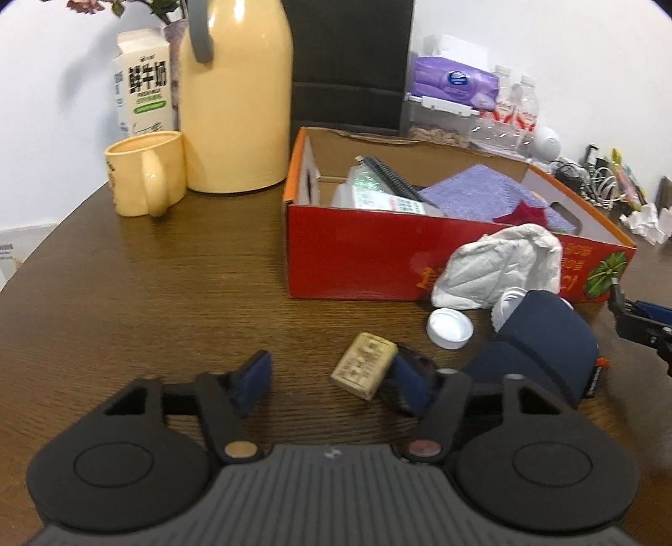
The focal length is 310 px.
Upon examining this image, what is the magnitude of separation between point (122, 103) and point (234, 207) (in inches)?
10.20

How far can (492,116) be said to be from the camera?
0.48 meters

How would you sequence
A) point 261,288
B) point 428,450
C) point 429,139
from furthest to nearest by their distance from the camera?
point 429,139 > point 261,288 > point 428,450

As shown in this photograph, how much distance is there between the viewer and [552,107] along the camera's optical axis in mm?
501

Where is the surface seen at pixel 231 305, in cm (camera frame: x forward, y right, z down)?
(20.3, -6.9, 1.7)

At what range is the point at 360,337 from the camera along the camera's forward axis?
0.538 ft

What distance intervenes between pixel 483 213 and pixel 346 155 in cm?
18.5

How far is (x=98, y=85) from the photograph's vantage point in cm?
40.7

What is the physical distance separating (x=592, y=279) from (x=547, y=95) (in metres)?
0.55

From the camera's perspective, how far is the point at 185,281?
8.58 inches

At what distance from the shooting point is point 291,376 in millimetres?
164

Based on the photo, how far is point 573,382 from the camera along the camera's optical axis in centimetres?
12.7

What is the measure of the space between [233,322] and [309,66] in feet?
1.28

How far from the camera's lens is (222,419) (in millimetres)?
70

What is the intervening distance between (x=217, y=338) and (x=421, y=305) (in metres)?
0.14

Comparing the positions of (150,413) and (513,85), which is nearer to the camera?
(150,413)

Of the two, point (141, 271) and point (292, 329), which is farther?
point (141, 271)

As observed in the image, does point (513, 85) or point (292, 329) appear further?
point (513, 85)

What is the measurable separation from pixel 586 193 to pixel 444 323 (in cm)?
68.3

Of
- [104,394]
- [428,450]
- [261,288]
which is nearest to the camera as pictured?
[428,450]

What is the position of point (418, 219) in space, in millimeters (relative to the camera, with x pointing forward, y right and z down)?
(171, 48, -34)

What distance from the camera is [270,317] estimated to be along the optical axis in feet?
0.65

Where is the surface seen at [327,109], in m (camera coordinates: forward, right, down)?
(0.422, -0.009, -0.256)
